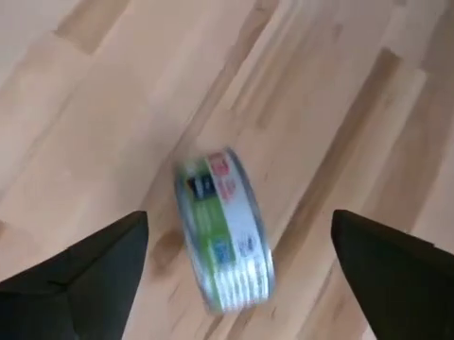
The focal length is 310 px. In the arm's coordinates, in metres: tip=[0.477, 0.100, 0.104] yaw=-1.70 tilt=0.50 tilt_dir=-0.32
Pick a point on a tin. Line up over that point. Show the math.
Tin: at (223, 231)
Spot straight below the gripper: (229, 219)
Offset right in the image ≈ -0.003 m
Offset up in the image ≈ -0.005 m
Image right, in the arm's axes = (cos(yaw), sin(yaw)) = (cos(-1.70), sin(-1.70)) = (-0.129, -0.992)
Image up, in the arm's axes = (-sin(yaw), cos(yaw)) = (0.992, -0.129)
Move = offset right * image right + offset up * image up = -0.003 * (-0.129, -0.992) + (-0.005) * (0.992, -0.129) = (-0.005, 0.004) m
New position = tip + move = (0.477, 0.100) + (-0.005, 0.004) = (0.472, 0.104) m
Distance to move = sqrt((-0.005)^2 + 0.004^2) = 0.006 m
Lined up to begin with (within 0.02 m)? 0.006 < 0.02, so yes
